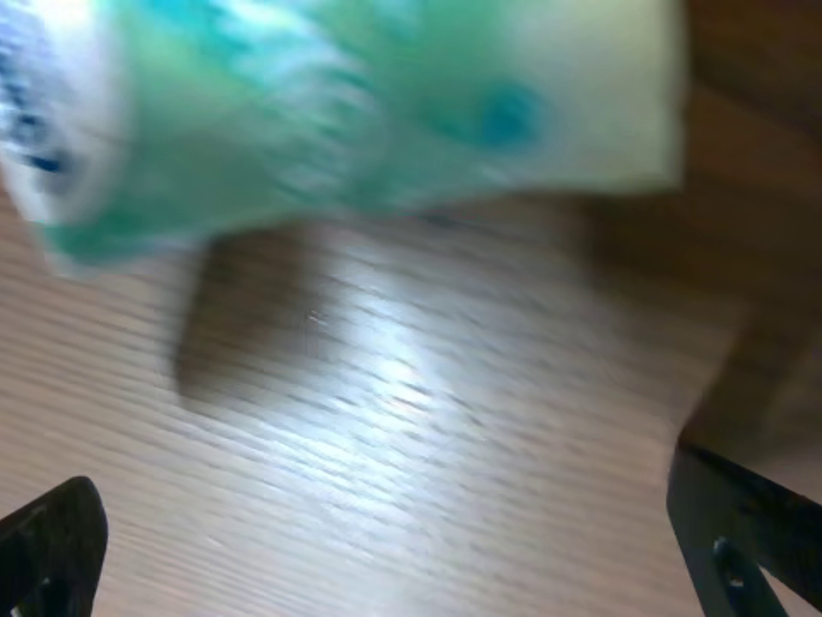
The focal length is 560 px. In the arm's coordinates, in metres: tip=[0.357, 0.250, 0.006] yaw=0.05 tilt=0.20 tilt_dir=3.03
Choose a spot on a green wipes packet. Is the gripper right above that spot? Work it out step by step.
Green wipes packet: at (189, 120)
Spot straight below the gripper: (381, 459)
Error right in the picture: about -0.013 m
Error up in the picture: about 0.065 m
Picture right, in the arm's axes = (cos(yaw), sin(yaw)) = (cos(0.05), sin(0.05)) = (0.999, 0.050)
Picture up, in the arm's axes = (-sin(yaw), cos(yaw)) = (-0.050, 0.999)
Move = error right * picture right + error up * picture up = -0.013 * (0.999, 0.050) + 0.065 * (-0.050, 0.999) = (-0.016, 0.064) m
New position = tip + move = (0.357, 0.250) + (-0.016, 0.064) = (0.341, 0.314) m
Length of the move = sqrt((-0.016)^2 + 0.064^2) = 0.066 m
Lined up (within 0.02 m)? 0.066 >= 0.02, so no
